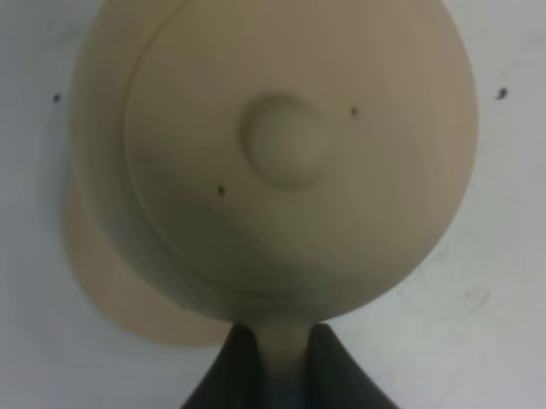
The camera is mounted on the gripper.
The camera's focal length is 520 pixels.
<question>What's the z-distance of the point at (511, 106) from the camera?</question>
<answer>234 mm</answer>
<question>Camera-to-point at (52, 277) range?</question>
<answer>231 mm</answer>
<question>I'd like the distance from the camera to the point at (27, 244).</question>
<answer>228 mm</answer>
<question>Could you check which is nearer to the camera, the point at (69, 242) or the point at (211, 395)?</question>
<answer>The point at (211, 395)</answer>
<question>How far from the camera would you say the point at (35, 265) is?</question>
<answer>230 mm</answer>
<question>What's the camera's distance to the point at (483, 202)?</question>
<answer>241 mm</answer>
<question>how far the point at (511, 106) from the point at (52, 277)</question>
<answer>218 mm</answer>
